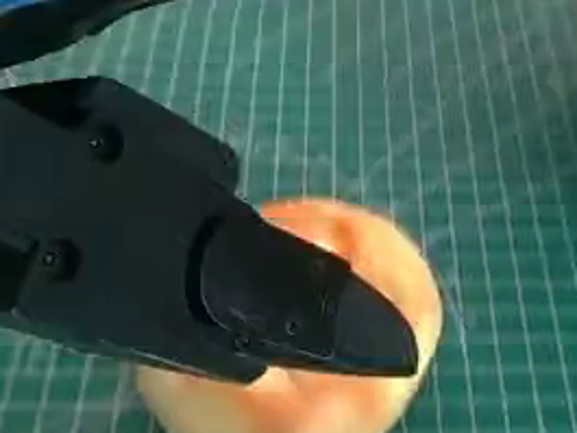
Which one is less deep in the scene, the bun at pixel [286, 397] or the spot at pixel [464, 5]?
In this photo, of the bun at pixel [286, 397] and the spot at pixel [464, 5], the one closer to the camera is the bun at pixel [286, 397].

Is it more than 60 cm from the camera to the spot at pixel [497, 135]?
No

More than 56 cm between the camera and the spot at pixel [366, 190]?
No

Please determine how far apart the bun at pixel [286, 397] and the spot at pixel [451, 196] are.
Measured in 3D, the distance from the bun at pixel [286, 397] to the spot at pixel [451, 196] is 11.9 cm.

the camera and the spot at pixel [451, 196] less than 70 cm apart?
Yes

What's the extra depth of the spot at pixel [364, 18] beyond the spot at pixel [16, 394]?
How much farther the spot at pixel [364, 18] is than the spot at pixel [16, 394] from the camera: 9.9 cm.

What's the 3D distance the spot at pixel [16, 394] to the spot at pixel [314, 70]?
Measured point to point, the spot at pixel [16, 394] and the spot at pixel [314, 70] are 15.1 cm apart.

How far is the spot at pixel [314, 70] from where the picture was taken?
From the viewpoint of this photo, the spot at pixel [314, 70] is 32.1 cm away.

